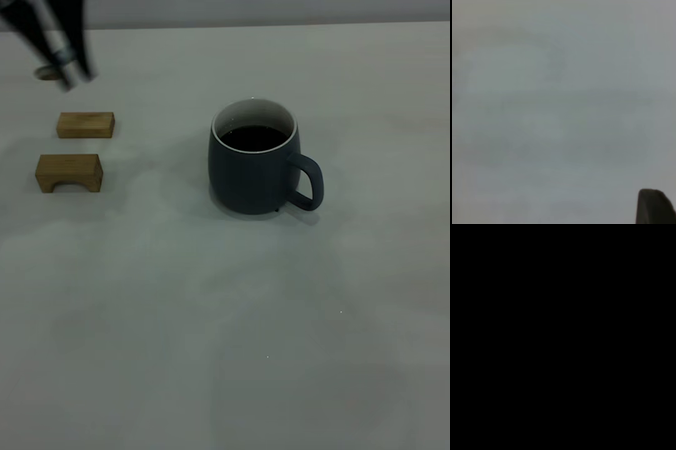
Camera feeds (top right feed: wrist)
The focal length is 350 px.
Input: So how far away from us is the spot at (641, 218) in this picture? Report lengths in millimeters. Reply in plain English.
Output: Seen from the camera, the spot at (641, 218) lies at a depth of 115 millimeters.
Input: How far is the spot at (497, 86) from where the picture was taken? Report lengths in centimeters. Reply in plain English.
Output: The spot at (497, 86) has a depth from the camera of 57 centimeters.
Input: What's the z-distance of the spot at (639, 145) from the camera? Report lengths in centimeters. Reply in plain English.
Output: The z-distance from the camera to the spot at (639, 145) is 53 centimeters.
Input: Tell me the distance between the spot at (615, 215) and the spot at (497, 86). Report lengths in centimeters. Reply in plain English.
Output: The distance separating the spot at (615, 215) and the spot at (497, 86) is roughly 27 centimeters.
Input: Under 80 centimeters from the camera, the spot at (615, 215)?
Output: yes
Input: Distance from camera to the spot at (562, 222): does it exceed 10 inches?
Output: yes
